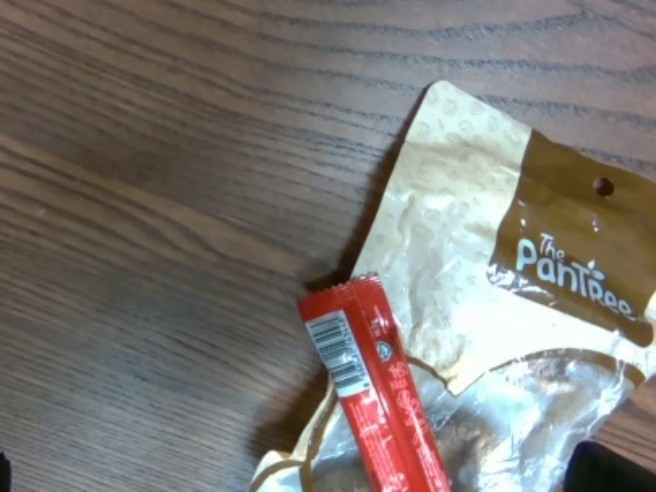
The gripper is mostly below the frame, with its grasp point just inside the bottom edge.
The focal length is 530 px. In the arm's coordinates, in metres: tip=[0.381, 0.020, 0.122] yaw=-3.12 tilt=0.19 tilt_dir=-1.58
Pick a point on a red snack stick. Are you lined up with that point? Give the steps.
Red snack stick: pixel (347, 314)
Going straight down, the gripper lands at: (271, 286)
Error right in the image ≈ 0.029 m
Error up in the image ≈ -0.006 m
Image right, in the arm's axes = (cos(yaw), sin(yaw)) = (cos(-3.12), sin(-3.12)) = (-1.000, -0.022)
Image up, in the arm's axes = (-sin(yaw), cos(yaw)) = (0.022, -1.000)
Move = error right × image right + error up × image up = 0.029 × (-1.000, -0.022) + (-0.006) × (0.022, -1.000) = (-0.029, 0.005) m
New position = tip + move = (0.381, 0.020) + (-0.029, 0.005) = (0.352, 0.025) m
Distance to move = √((-0.029)² + 0.005²) = 0.029 m
Lined up (within 0.02 m)? 0.029 ≥ 0.02, so no
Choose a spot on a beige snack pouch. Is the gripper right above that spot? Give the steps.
Beige snack pouch: pixel (562, 277)
Going straight down, the gripper lands at: (271, 286)
Error right in the image ≈ 0.107 m
Error up in the image ≈ 0.011 m
Image right, in the arm's axes = (cos(yaw), sin(yaw)) = (cos(-3.12), sin(-3.12)) = (-1.000, -0.022)
Image up, in the arm's axes = (-sin(yaw), cos(yaw)) = (0.022, -1.000)
Move = error right × image right + error up × image up = 0.107 × (-1.000, -0.022) + 0.011 × (0.022, -1.000) = (-0.107, -0.013) m
New position = tip + move = (0.381, 0.020) + (-0.107, -0.013) = (0.274, 0.007) m
Distance to move = √((-0.107)² + (-0.013)²) = 0.108 m
Lined up (within 0.02 m)? 0.108 ≥ 0.02, so no
